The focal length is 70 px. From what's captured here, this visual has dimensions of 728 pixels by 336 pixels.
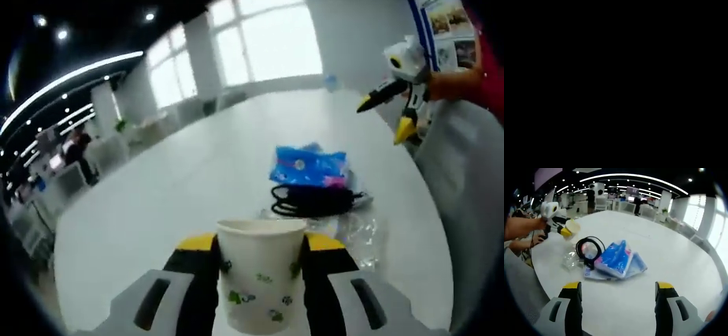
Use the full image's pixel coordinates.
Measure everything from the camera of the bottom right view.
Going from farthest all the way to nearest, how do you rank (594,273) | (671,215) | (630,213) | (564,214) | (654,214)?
(671,215) > (630,213) > (654,214) > (564,214) > (594,273)

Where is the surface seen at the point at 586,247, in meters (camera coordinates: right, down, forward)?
(-0.118, -0.012, 0.267)

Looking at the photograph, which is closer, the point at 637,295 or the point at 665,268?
the point at 637,295

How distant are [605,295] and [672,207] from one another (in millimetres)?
6230

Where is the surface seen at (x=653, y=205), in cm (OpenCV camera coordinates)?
(260.5, -322.1, 420.3)

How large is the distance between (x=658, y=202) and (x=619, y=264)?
582.9 cm

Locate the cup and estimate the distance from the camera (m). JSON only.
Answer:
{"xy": [573, 226], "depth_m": 0.255}

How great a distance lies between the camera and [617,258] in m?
0.237

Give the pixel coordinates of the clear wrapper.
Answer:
(569, 260)

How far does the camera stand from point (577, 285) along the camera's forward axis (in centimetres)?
9.0

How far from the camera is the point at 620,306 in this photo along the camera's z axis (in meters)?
0.155

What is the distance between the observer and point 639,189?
2.320 m

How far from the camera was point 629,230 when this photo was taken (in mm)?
517

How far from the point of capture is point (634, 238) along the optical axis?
431 millimetres

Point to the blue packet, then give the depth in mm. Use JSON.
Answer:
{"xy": [616, 257], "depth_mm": 239}

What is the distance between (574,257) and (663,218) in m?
3.725

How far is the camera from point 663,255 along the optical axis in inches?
13.45

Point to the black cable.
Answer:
[588,250]

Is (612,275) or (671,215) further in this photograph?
(671,215)

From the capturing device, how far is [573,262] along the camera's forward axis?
0.770ft

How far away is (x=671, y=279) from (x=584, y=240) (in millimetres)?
382
